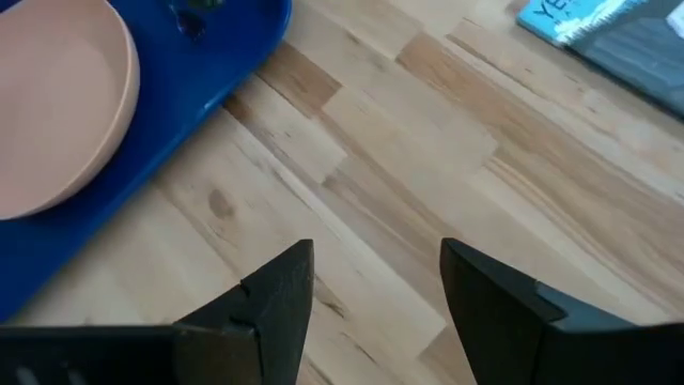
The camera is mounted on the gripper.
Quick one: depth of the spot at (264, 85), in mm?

332 mm.

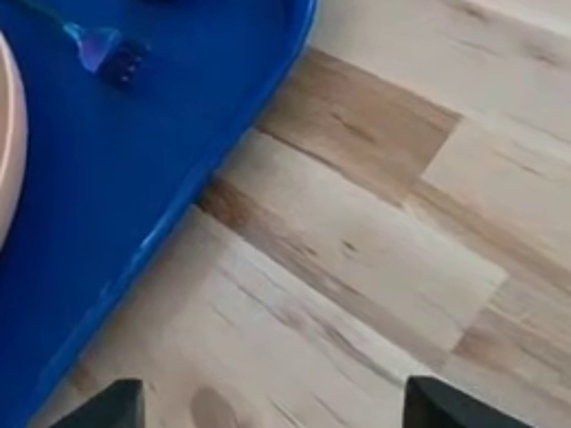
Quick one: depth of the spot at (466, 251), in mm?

270 mm.

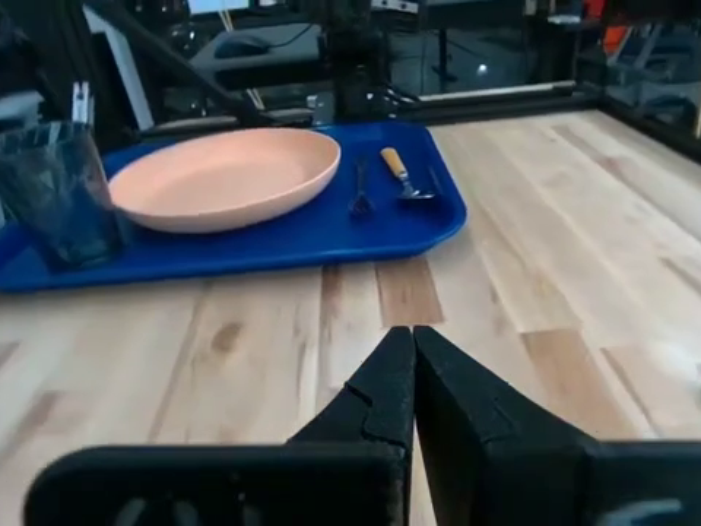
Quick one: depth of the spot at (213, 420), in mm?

277 mm.

